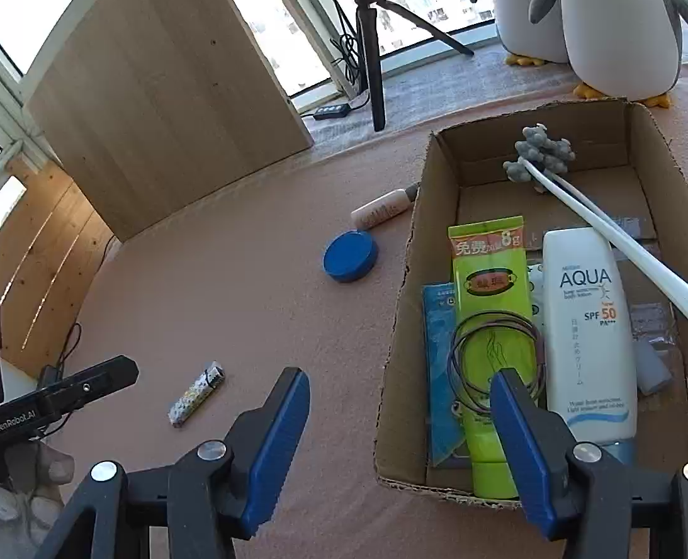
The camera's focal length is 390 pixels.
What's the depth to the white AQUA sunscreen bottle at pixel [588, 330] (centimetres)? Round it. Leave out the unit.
16

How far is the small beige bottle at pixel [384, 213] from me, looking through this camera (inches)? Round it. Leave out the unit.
14

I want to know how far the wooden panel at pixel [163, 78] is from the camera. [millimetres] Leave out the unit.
493

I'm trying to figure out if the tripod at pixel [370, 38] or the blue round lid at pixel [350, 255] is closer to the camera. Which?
blue round lid

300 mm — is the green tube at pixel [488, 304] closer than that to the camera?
Yes

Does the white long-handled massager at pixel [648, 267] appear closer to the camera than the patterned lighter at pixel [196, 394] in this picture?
Yes

